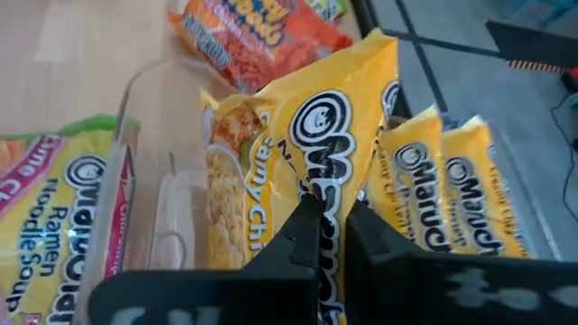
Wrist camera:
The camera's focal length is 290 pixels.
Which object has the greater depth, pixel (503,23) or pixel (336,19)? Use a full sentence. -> In this photo, of pixel (503,23) and pixel (336,19), the more distant one is pixel (503,23).
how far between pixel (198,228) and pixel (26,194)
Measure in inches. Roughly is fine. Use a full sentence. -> The straight-line distance between pixel (198,228) and pixel (26,194) is 4 in.
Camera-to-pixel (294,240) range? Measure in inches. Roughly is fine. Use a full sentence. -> In this image, the depth of pixel (294,240) is roughly 3 in.
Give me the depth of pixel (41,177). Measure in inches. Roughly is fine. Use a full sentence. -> The camera sees pixel (41,177) at a depth of 6 in.
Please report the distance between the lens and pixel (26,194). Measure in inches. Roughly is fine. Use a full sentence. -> From where the picture was taken, pixel (26,194) is about 6 in away.
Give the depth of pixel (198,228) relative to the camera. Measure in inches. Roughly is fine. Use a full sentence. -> Pixel (198,228) sits 8 in from the camera.
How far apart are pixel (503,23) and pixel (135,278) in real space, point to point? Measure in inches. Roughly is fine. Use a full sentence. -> In the real scene, pixel (503,23) and pixel (135,278) are separated by 121 in, point to point.
